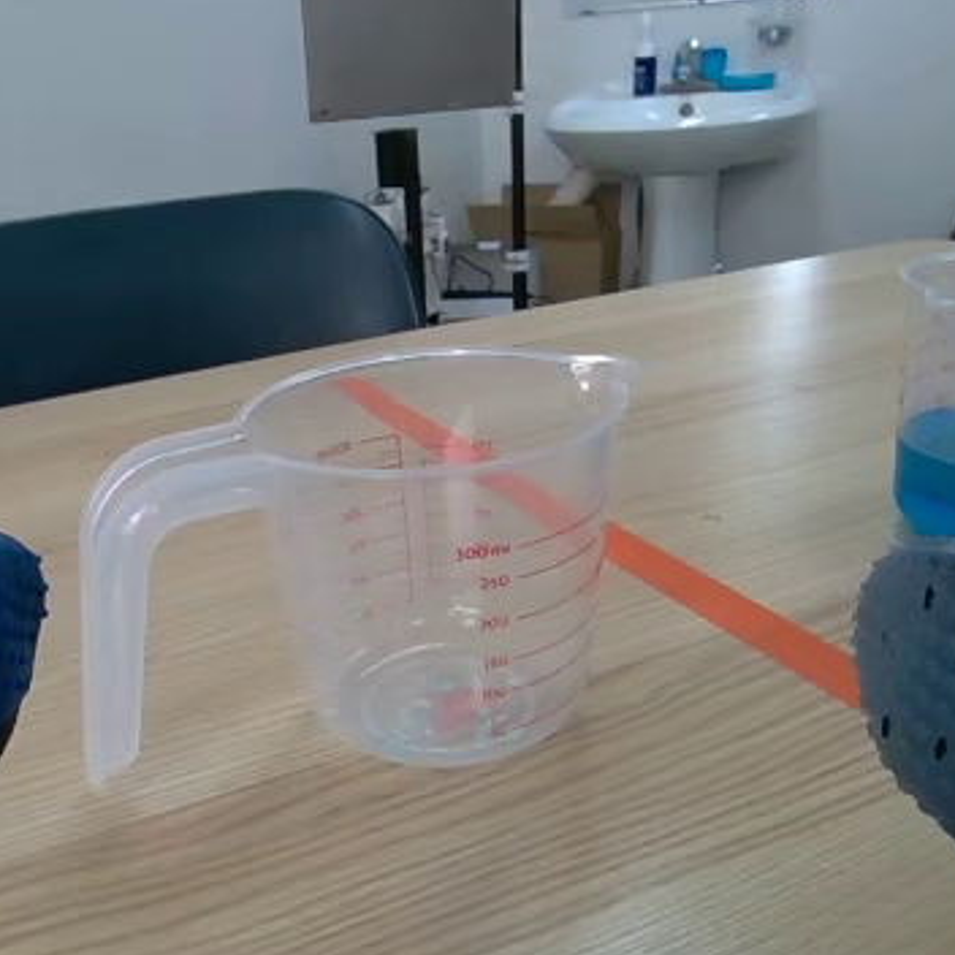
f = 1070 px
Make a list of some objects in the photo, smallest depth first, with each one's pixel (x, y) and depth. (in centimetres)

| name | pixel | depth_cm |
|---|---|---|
| clear plastic measuring cup | [438, 519] | 22.8 |
| orange tape strip | [782, 641] | 31.5 |
| white pedestal sink | [676, 147] | 232.5 |
| soap bottle | [644, 74] | 245.5 |
| metal faucet | [687, 63] | 246.0 |
| cardboard box | [579, 248] | 262.0 |

